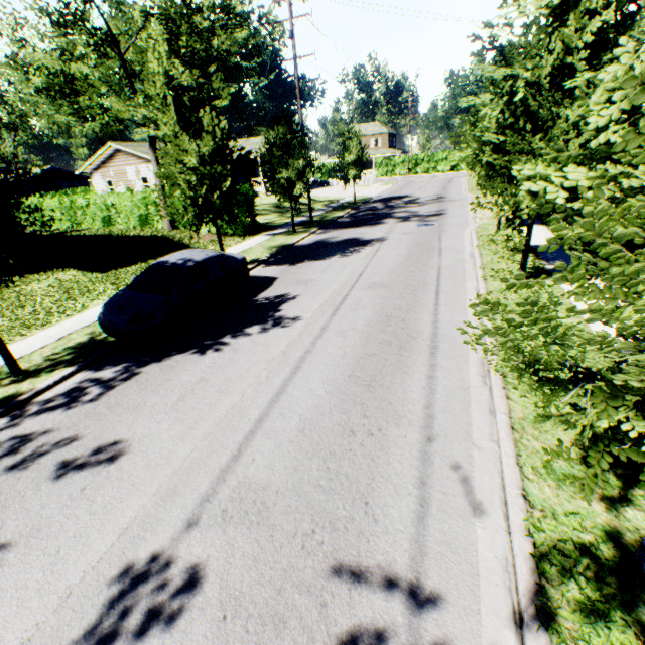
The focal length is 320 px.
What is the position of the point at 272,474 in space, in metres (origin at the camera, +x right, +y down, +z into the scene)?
(-0.70, 2.14, 4.55)

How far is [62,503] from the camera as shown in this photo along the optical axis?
4.43m

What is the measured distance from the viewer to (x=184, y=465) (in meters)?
4.83

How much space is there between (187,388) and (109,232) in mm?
20607

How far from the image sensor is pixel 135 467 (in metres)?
4.88

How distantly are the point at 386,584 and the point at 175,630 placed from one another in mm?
2082

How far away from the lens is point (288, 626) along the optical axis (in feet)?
9.98

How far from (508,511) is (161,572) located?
13.1 ft

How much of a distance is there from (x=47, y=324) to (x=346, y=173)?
80.7 ft

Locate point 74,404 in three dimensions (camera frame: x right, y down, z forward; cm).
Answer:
(-496, 164, 644)

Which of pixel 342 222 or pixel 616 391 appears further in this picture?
pixel 342 222

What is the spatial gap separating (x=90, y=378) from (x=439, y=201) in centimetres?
2728

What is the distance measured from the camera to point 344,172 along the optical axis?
2775 cm

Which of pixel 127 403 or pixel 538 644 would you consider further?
pixel 127 403

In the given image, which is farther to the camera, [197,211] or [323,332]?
[197,211]

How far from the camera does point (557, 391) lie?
8.26ft

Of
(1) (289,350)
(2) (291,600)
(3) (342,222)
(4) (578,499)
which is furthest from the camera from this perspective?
(3) (342,222)

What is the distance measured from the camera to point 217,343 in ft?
26.8

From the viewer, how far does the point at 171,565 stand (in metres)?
3.60

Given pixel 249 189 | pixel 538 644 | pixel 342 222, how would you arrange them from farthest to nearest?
pixel 342 222, pixel 249 189, pixel 538 644

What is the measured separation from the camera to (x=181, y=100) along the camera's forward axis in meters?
10.8

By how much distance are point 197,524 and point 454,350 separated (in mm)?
5632

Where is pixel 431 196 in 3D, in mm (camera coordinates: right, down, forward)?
(10347, -11968, 30516)
